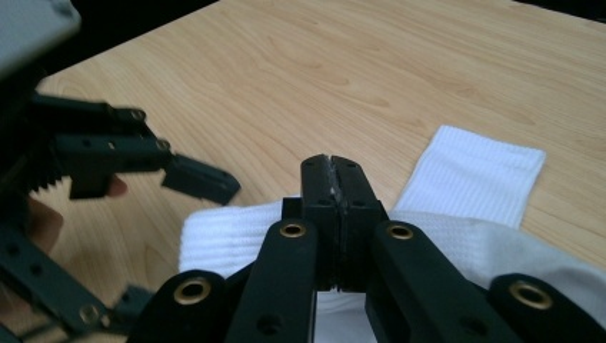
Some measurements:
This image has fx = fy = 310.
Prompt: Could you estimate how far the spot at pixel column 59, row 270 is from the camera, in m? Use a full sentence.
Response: Measured from the camera, the spot at pixel column 59, row 270 is 0.110 meters away.

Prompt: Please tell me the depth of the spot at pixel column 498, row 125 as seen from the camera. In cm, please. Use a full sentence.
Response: Looking through the camera, the spot at pixel column 498, row 125 is about 24.5 centimeters away.

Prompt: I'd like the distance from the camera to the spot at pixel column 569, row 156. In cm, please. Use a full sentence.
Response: Seen from the camera, the spot at pixel column 569, row 156 lies at a depth of 21.8 centimeters.

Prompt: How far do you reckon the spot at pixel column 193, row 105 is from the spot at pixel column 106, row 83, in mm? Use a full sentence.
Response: The vector from the spot at pixel column 193, row 105 to the spot at pixel column 106, row 83 has a length of 133 millimeters.

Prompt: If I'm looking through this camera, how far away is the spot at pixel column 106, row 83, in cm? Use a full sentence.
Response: The spot at pixel column 106, row 83 lies at roughly 36.1 centimeters from the camera.

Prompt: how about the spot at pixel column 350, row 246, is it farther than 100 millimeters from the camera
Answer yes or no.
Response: No.

